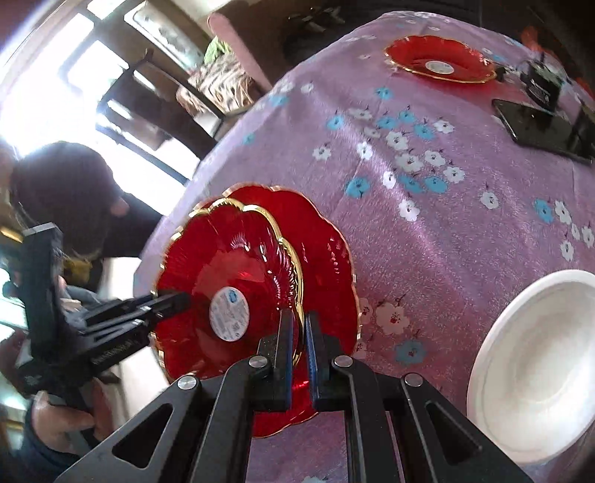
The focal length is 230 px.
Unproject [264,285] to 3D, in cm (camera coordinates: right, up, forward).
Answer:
(-2.1, -2.0, 15.8)

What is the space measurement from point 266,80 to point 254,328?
1374 mm

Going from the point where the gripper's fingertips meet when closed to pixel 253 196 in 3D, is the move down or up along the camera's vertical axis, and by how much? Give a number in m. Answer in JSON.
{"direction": "up", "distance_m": 0.082}

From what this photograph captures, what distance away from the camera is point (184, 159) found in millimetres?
1791

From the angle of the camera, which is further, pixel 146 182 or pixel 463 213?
pixel 146 182

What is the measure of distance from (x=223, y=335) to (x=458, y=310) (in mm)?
180

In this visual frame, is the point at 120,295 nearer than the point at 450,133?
No

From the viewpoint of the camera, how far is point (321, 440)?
0.141 meters

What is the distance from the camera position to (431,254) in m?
0.151

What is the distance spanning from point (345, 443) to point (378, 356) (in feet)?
0.261

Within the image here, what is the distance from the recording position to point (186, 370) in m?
0.167

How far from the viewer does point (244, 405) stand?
2.21 inches

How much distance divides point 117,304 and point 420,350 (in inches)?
10.32

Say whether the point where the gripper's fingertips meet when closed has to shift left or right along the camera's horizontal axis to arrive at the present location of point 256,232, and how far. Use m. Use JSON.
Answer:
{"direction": "left", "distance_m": 0.027}

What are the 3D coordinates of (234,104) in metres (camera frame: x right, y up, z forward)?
(-0.454, 1.151, 1.411)

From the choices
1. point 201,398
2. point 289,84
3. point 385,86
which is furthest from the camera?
point 289,84

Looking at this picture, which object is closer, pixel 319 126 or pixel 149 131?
pixel 319 126

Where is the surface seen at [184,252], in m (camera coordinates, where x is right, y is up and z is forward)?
(-0.097, 0.003, 0.187)

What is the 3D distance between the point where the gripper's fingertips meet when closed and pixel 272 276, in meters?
0.037

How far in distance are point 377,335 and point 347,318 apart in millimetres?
50

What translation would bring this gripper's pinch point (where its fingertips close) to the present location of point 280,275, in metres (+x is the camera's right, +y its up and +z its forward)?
(-0.010, 0.024, 0.020)

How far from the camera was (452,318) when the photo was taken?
132 millimetres

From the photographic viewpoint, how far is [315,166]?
0.219 meters

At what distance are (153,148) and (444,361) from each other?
327.5 cm

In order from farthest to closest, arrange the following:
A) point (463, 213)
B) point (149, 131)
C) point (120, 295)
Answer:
point (149, 131)
point (120, 295)
point (463, 213)

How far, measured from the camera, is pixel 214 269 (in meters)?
0.184

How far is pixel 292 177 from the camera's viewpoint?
22.6 centimetres
